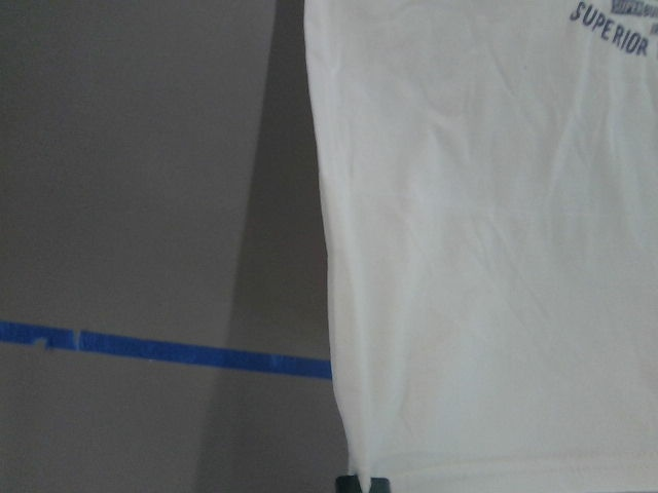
Camera-to-spot at pixel (x=555, y=373) range, in metres? Just the number.

0.258

The cloth at pixel (x=494, y=258): less than 0.42 m from camera? Yes or no?

Yes.

i need the depth for the spot at pixel (x=496, y=249)
(Unit: metres) Just the number.

0.248

What is the distance between the camera and the spot at pixel (x=655, y=85), in metres? Just the number.

0.262

What's the camera's distance to the spot at pixel (x=406, y=215), in metres? Just the number.

0.230

Estimate depth: the spot at pixel (x=21, y=75). (Unit: metres) Just the number.

0.224

